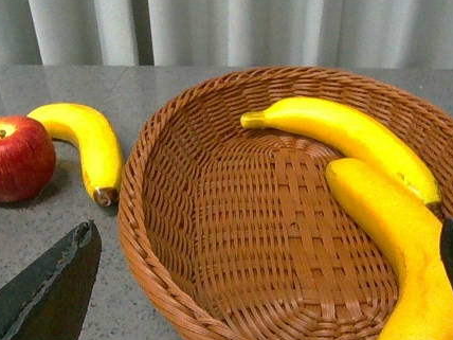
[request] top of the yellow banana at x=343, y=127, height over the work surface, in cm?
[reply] 5.1
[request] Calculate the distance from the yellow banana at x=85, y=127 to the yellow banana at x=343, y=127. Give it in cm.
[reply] 23.9
